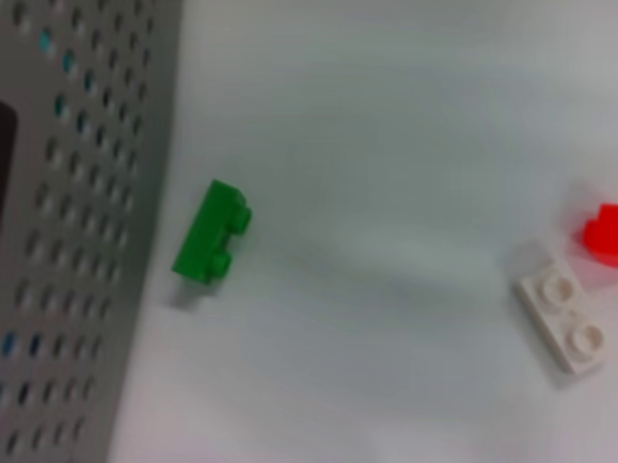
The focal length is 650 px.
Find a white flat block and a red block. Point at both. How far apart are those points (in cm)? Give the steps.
White flat block: pixel (564, 317), depth ≈ 19.7 cm
Red block: pixel (613, 236), depth ≈ 19.7 cm
Offset in the image plane ≈ 2.8 cm
Depth offset = 19.7 - 19.7 = 0.0 cm
Straight-line distance = √(offset in the image plane² + depth offset²) = √(2.8² + 0.0²) = 2.8 cm
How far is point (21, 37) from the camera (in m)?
0.127
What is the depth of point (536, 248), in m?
0.211
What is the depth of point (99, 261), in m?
0.168
